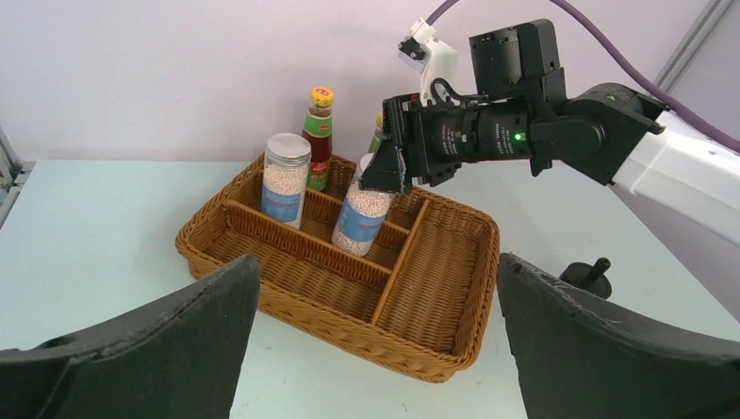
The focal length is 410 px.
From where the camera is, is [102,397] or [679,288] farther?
[679,288]

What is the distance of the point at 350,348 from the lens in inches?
19.48

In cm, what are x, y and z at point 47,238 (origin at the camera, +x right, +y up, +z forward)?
(-42.6, -3.8, 54.3)

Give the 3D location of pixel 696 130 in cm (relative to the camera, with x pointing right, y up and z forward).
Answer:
(24.7, 6.0, 29.7)

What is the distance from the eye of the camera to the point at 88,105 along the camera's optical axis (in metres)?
0.617

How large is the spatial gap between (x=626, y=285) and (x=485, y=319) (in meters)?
0.351

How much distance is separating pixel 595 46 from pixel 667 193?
0.575 m

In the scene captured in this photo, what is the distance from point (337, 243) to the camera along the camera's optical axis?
57.2cm

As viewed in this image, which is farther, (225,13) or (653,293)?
(653,293)

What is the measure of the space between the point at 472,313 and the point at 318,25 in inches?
18.59

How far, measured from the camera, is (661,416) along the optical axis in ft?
0.202

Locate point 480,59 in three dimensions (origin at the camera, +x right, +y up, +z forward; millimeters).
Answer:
(97, 132, 355)

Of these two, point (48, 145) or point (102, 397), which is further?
point (48, 145)

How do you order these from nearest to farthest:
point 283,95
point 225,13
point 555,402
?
point 555,402, point 225,13, point 283,95

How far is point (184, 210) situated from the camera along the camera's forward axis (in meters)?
0.623

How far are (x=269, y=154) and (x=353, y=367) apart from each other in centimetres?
28.4

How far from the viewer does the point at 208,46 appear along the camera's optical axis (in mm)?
600

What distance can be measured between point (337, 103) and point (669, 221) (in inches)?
29.34

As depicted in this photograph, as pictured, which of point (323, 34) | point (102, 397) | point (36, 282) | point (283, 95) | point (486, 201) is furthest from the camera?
point (486, 201)

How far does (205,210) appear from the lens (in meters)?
0.547

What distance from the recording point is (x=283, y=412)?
43.6 cm

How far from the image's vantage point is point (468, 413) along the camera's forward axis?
47.1 centimetres

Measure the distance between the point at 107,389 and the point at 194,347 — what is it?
0.100ft
